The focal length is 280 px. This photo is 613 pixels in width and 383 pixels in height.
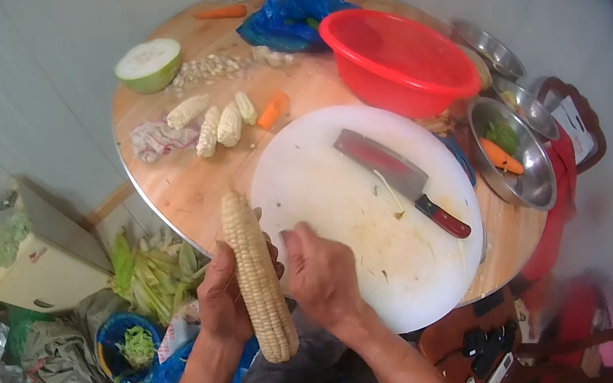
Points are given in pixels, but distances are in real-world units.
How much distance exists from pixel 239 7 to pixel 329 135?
1.968 feet

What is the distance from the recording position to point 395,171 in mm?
472

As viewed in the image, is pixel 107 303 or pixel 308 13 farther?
pixel 107 303

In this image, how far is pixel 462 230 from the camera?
16.76 inches

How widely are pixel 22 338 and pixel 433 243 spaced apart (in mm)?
1342

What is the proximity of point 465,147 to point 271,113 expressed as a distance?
0.446 m

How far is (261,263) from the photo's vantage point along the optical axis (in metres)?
0.286

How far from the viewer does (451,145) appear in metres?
0.573

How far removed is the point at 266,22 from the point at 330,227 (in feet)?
1.828

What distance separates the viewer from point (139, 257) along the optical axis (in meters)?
0.879

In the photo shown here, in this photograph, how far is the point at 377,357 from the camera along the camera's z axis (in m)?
0.274

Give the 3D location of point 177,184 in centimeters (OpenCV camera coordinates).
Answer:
(-22.6, -1.7, 45.9)

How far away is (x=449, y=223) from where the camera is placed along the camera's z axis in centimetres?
42.5

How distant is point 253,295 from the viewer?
281 mm

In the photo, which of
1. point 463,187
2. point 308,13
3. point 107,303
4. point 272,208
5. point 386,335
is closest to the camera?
point 386,335

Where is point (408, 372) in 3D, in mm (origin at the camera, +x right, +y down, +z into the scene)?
(135, 208, 270)

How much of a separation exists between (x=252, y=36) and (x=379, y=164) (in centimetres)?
47.5

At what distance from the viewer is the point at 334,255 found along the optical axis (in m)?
0.286

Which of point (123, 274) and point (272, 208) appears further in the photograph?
point (123, 274)

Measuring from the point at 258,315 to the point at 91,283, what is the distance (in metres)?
0.958

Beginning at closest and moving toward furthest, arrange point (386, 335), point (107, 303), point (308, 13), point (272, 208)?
point (386, 335) < point (272, 208) < point (308, 13) < point (107, 303)

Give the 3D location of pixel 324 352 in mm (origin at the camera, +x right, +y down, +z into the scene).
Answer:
(42, 274, 426)
